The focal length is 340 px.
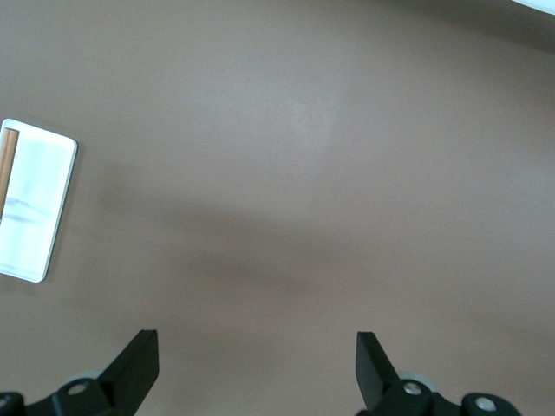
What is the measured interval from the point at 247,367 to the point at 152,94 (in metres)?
0.474

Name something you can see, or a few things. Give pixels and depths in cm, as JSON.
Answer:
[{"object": "rack", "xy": [35, 204], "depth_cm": 50.8}]

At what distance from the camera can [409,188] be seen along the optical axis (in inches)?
21.37

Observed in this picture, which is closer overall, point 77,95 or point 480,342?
point 77,95

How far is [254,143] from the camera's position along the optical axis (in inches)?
20.43

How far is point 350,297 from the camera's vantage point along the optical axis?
1.874ft

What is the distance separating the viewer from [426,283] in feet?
1.880

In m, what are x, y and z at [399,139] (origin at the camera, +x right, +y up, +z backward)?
(0.188, 0.113, -0.528)

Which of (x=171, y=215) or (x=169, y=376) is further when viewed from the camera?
(x=169, y=376)

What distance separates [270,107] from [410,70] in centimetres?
22.1

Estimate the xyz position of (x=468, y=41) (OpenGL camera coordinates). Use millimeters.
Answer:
(287, 260, -507)

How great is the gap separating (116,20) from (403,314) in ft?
2.124

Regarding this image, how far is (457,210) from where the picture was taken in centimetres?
55.3

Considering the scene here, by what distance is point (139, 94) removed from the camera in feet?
1.634

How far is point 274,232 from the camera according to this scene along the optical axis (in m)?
0.545

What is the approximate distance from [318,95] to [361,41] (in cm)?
10.1

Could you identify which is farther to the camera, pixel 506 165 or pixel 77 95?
pixel 506 165

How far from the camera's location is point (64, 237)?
20.84 inches
